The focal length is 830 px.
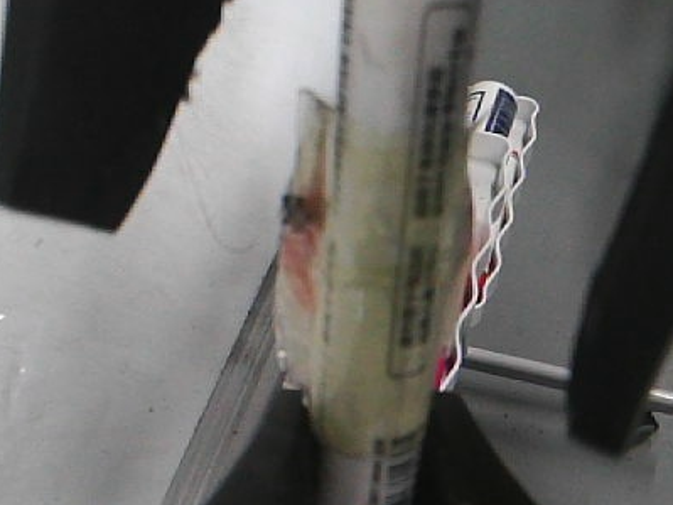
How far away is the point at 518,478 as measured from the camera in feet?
3.748

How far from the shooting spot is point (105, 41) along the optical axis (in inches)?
3.71

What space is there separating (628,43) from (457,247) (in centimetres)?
162.7

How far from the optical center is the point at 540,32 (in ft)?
5.124

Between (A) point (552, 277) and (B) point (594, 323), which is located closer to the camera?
(B) point (594, 323)

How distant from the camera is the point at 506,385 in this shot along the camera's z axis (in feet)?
3.963

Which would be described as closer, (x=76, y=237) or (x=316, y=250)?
(x=316, y=250)

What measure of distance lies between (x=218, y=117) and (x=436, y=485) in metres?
0.217

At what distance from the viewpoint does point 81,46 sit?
0.094 m

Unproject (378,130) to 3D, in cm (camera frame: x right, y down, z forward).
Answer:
(0.4, -1.2, 8.4)

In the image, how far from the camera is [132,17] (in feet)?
0.309

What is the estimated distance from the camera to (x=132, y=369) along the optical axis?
249 millimetres

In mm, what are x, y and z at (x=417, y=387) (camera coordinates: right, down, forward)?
(9, 16, 97)

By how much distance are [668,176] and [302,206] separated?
4.8 centimetres

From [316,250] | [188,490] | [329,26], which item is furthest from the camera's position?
[329,26]

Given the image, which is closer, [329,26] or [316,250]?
[316,250]

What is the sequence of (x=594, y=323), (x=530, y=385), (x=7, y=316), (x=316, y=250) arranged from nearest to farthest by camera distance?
(x=594, y=323)
(x=316, y=250)
(x=7, y=316)
(x=530, y=385)

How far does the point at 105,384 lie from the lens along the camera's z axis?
0.242 meters

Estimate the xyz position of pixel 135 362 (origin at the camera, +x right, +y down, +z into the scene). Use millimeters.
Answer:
(-59, 32, 250)

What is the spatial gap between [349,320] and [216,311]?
18.4 cm

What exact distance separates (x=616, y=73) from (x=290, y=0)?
1342mm

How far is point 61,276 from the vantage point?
0.241 meters

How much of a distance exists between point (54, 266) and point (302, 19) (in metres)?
0.151
